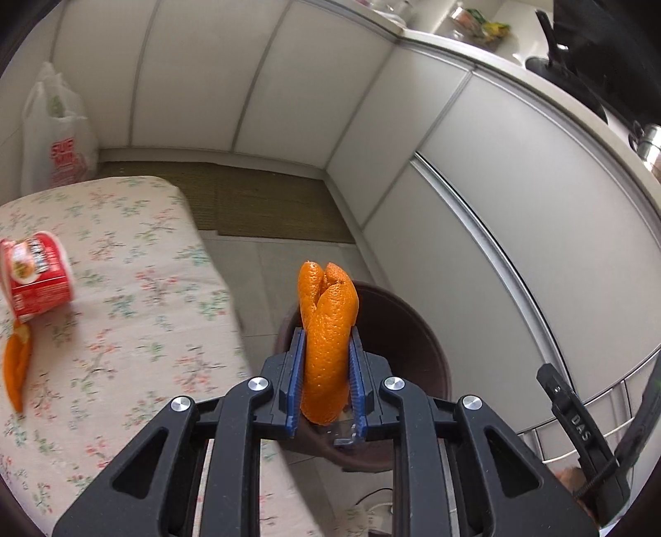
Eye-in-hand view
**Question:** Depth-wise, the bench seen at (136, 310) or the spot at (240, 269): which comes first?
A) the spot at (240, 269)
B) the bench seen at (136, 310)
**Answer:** B

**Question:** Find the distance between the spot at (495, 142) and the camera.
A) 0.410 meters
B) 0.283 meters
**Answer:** A

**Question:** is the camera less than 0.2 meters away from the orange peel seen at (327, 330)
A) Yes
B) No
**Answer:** A

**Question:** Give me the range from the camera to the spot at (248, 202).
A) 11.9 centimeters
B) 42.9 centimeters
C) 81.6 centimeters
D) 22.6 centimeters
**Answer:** C

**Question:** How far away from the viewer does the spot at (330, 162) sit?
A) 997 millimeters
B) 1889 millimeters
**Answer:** A

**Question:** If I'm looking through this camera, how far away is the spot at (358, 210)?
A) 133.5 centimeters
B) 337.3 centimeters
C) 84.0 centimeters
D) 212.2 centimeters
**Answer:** C

